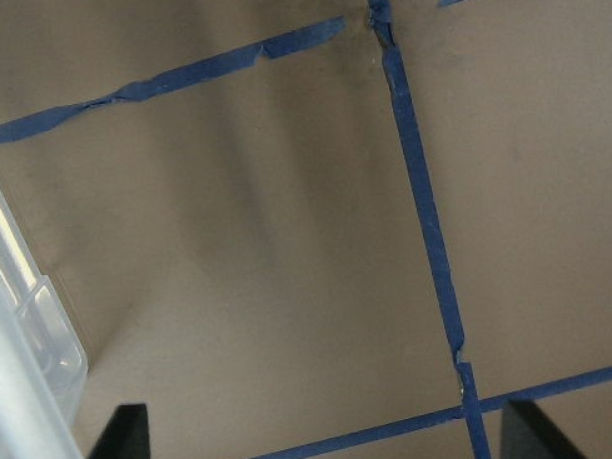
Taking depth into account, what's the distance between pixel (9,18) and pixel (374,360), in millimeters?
Roughly 267 mm in a straight line.
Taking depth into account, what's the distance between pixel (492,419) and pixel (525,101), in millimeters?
Roughly 196 mm in a straight line.
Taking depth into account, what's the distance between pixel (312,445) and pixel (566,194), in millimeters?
Roughly 212 mm in a straight line.
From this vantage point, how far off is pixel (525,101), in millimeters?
I'd say 293 mm.
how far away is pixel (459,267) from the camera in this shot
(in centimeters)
Estimated at 32.6 cm.
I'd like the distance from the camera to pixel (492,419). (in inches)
14.5 in, roughly.
